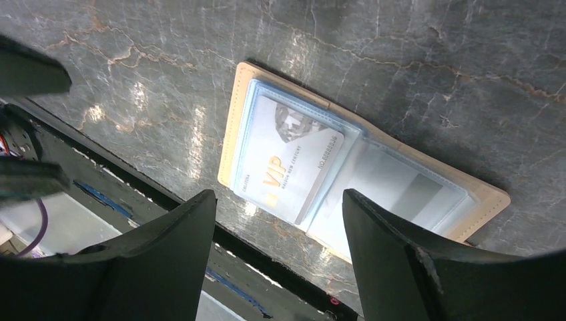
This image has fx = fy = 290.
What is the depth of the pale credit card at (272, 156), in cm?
19.0
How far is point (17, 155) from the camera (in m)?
0.40
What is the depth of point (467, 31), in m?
0.12
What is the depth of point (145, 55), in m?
0.20
